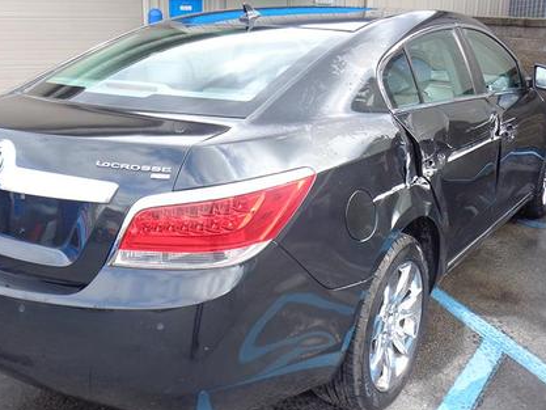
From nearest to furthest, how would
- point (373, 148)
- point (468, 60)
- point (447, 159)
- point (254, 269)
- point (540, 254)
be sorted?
1. point (254, 269)
2. point (373, 148)
3. point (447, 159)
4. point (468, 60)
5. point (540, 254)

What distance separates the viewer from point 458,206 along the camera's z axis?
122 inches

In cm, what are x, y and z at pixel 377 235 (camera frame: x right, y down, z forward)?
(38, 11, 234)

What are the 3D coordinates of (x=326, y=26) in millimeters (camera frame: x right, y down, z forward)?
(242, -801, 2846)

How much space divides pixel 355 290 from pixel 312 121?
615mm

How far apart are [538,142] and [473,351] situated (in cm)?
189

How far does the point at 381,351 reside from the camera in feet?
8.53

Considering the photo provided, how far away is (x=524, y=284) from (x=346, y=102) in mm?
2154

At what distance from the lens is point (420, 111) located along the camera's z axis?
2771 mm

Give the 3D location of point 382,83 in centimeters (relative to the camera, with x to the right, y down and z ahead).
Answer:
(46, -51, 263)

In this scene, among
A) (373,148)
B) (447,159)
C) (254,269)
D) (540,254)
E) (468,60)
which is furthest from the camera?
(540,254)

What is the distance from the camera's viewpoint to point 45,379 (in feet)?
6.61

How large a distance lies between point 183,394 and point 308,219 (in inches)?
25.6

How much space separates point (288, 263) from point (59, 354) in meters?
0.74

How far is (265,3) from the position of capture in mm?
10604

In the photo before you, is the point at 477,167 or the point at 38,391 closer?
the point at 38,391

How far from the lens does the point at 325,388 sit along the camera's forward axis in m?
2.49

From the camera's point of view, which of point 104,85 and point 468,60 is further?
point 468,60

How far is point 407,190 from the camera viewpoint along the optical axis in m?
2.54

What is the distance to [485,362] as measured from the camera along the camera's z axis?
3042mm

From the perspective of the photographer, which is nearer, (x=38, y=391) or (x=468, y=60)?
(x=38, y=391)

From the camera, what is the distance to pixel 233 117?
216 centimetres

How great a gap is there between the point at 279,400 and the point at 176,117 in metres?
1.03
